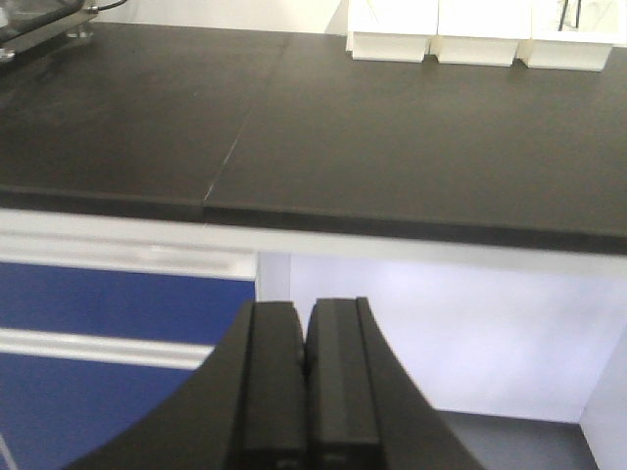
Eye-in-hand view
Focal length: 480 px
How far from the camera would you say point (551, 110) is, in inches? 27.4
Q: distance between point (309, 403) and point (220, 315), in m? 0.486
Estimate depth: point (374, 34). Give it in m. 0.869
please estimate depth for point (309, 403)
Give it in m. 0.089
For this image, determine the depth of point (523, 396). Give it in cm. 102.0
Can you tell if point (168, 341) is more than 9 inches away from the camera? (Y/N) Y.
